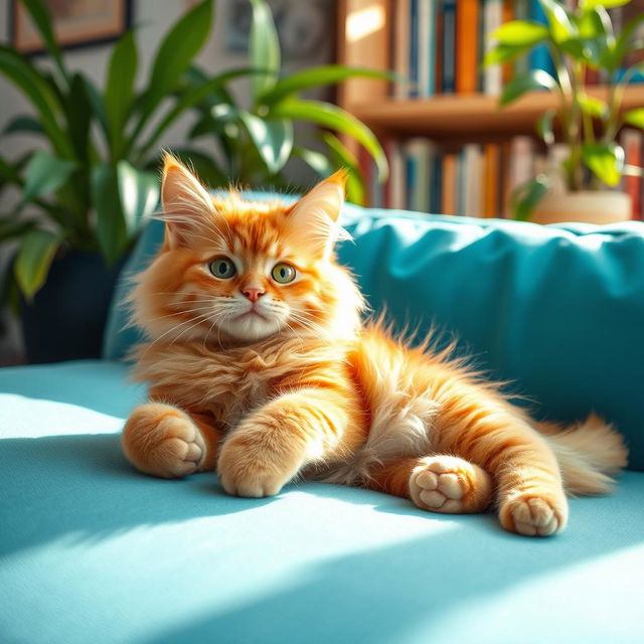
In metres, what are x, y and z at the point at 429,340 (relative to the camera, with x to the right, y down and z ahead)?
(0.17, 0.03, 1.18)

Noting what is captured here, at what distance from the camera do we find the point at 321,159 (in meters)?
2.28

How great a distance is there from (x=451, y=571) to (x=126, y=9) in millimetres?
2835

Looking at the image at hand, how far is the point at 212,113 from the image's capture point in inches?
85.8

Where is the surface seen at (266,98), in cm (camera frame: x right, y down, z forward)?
(-17, -69, 225)

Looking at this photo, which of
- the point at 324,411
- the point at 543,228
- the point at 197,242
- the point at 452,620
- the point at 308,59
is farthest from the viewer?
the point at 308,59

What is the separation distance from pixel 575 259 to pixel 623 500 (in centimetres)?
39

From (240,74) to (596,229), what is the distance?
1.28 metres

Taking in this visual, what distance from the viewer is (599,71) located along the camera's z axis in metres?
2.14

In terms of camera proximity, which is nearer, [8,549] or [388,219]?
[8,549]

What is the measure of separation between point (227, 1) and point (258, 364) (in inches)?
86.5

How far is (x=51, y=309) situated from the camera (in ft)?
6.97

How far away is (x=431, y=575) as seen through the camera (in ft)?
1.97

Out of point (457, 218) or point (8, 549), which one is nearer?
point (8, 549)

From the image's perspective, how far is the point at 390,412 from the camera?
0.96m

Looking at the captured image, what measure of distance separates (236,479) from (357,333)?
0.39 metres

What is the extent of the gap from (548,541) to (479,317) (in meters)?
0.53

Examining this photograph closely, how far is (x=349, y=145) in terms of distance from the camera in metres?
2.35

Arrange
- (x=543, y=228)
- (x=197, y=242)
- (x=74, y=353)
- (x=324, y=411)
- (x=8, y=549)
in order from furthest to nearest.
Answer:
(x=74, y=353), (x=543, y=228), (x=197, y=242), (x=324, y=411), (x=8, y=549)

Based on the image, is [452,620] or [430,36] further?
[430,36]

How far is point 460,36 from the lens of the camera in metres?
2.24

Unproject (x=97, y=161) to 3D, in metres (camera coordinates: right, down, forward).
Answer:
(-0.72, -0.52, 2.35)

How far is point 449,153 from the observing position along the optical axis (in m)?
2.50
